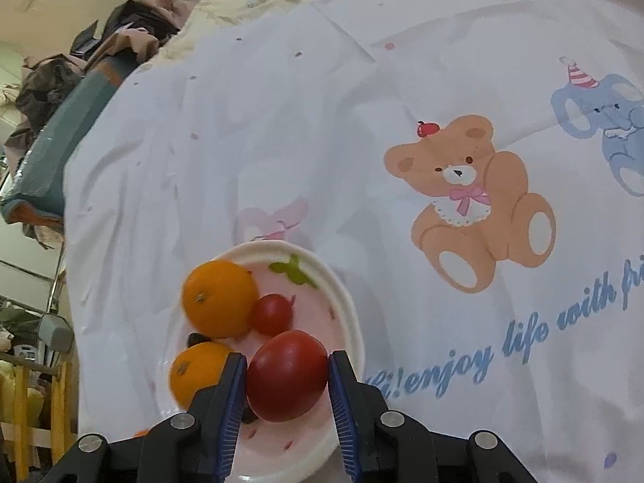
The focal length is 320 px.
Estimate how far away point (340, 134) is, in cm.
25.8
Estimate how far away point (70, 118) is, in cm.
45.6
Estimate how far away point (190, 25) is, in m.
0.560
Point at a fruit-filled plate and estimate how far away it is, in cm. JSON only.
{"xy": [275, 455], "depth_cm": 20.4}
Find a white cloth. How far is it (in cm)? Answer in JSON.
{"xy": [281, 108], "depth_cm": 31.9}
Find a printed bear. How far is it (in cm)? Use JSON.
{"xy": [483, 218], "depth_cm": 17.4}
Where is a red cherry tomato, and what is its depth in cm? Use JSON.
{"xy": [287, 378], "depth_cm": 11.2}
